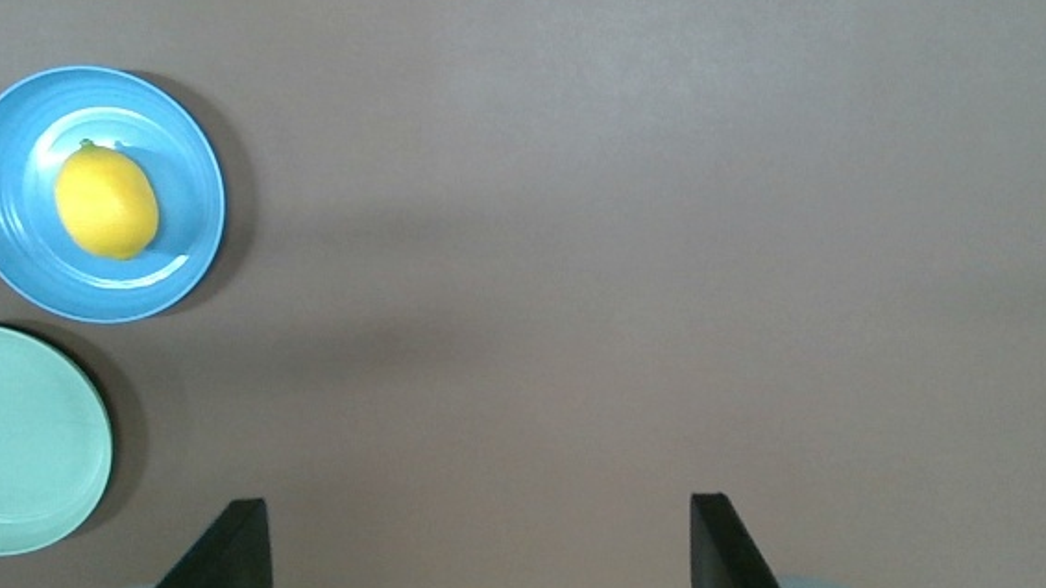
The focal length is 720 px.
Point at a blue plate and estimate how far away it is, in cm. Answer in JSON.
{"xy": [37, 122], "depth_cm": 54.1}
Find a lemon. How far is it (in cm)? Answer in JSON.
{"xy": [104, 195], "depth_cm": 49.9}
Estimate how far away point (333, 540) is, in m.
0.618
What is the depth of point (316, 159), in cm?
56.4
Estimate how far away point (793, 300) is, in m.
0.589
